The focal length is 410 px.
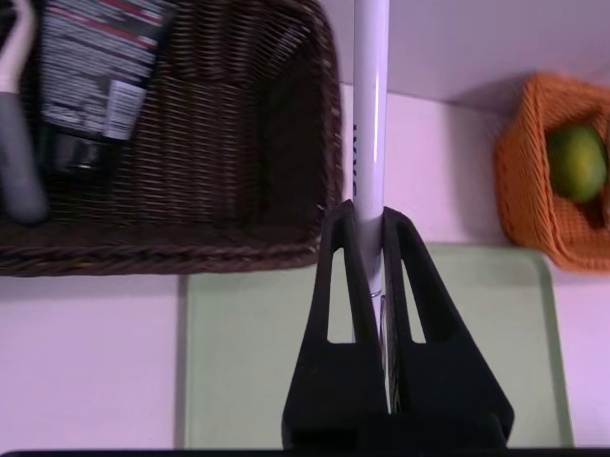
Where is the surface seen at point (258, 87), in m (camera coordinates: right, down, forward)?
(-0.040, -0.123, 0.362)

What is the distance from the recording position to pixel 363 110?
0.366ft

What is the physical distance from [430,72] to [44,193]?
1.143 feet

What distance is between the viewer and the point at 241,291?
13.43 inches

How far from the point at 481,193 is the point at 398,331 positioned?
0.410 metres

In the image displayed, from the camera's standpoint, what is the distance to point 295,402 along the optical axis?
0.071 m

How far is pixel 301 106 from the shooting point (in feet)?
1.000

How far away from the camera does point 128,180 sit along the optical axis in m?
0.328

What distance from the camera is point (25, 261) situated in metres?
0.215

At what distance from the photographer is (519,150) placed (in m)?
0.391

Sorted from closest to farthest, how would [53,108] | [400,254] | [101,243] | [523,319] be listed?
[400,254] < [101,243] < [53,108] < [523,319]

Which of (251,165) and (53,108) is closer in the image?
(53,108)

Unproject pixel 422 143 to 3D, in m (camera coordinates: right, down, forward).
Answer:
(0.129, -0.093, 0.438)

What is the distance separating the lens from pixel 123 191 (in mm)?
325

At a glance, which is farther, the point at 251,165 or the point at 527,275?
the point at 527,275

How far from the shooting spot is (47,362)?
293mm

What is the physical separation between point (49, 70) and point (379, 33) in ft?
0.833

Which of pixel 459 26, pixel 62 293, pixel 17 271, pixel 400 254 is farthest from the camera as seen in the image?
pixel 459 26

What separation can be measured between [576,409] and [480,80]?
14.82 inches

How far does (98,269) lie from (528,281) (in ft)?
1.384

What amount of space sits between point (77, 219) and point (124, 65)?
11.6 cm

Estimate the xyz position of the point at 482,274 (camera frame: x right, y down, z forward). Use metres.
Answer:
(0.190, 0.049, 0.423)
